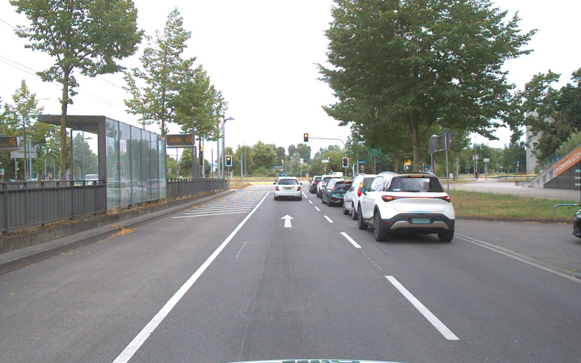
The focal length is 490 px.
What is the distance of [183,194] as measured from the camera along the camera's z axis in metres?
24.6

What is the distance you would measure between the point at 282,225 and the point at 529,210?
963 cm

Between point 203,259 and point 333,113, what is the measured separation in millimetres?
24075

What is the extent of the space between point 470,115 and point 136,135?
45.0 feet

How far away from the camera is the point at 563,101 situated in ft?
255

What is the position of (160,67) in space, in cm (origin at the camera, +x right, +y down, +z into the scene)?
(-594, -467, 2151)

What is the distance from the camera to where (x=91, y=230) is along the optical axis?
40.0ft

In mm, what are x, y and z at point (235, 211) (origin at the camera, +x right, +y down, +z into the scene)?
(-2624, 1365, 21412)

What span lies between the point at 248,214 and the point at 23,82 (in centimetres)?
2168

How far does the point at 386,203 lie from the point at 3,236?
7.86 m

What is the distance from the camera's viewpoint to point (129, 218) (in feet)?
50.9

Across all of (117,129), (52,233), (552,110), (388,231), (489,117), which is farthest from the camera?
(552,110)

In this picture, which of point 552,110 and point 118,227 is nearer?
point 118,227

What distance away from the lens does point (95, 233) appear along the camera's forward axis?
11.5m

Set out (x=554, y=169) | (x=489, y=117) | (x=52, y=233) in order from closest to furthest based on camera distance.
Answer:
1. (x=52, y=233)
2. (x=489, y=117)
3. (x=554, y=169)

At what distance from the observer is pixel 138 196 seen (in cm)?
1726

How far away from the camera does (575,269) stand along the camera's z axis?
799cm

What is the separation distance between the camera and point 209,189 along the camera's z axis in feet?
110

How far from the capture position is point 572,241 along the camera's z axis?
11.4 metres

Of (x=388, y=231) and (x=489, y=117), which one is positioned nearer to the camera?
(x=388, y=231)

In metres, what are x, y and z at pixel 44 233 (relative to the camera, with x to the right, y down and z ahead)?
(-5.16, 1.07, 10.08)

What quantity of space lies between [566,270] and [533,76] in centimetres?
7689

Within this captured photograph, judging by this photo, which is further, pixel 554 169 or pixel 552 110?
pixel 552 110
